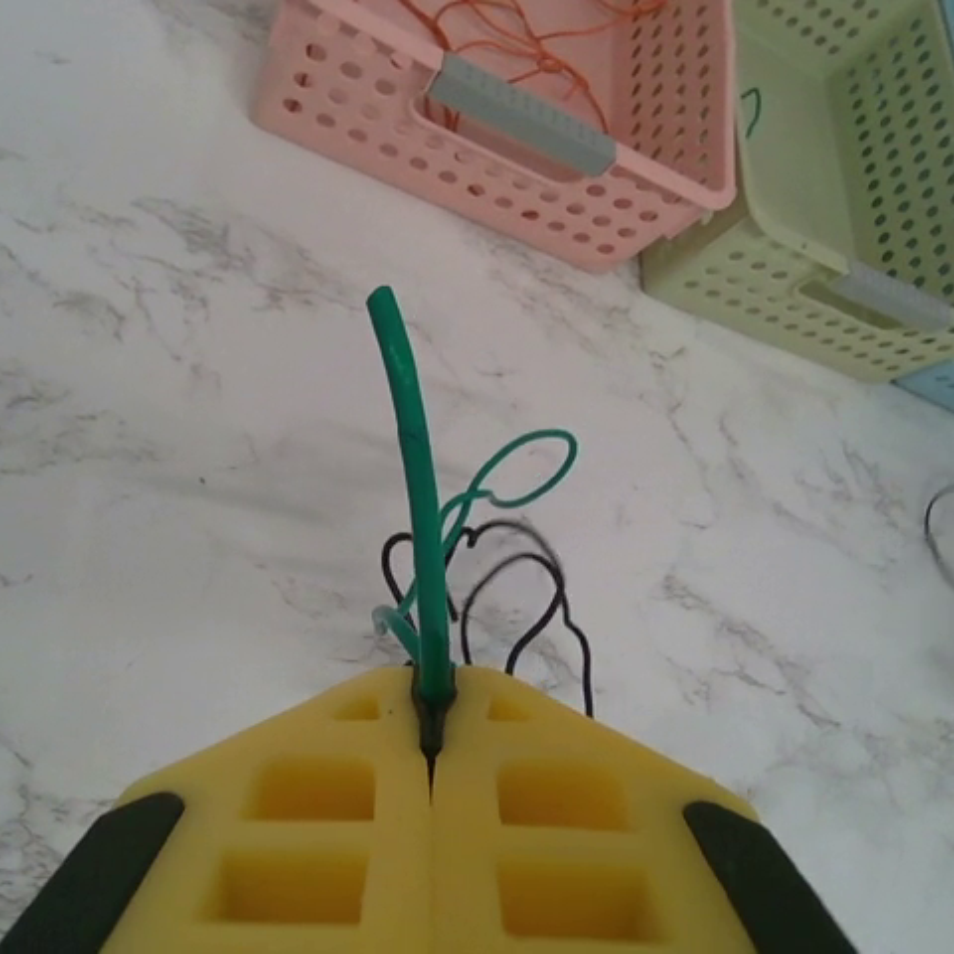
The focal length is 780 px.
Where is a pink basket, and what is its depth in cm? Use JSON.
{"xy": [529, 163], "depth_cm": 34.2}
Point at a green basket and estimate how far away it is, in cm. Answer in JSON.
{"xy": [780, 267], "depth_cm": 37.7}
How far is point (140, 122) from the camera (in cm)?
31.3
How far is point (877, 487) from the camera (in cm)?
46.2
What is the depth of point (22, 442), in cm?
25.7
